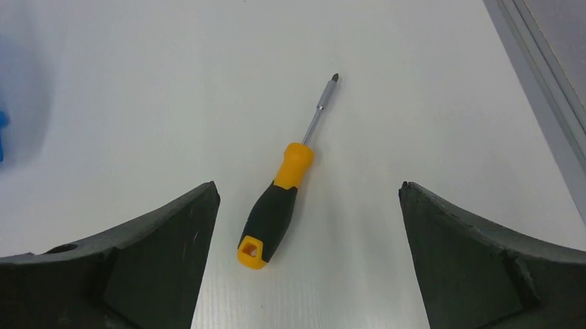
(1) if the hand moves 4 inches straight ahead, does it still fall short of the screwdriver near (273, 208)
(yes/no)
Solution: No
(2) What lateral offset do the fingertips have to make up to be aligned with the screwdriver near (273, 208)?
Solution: That's 2.9 centimetres to the left.
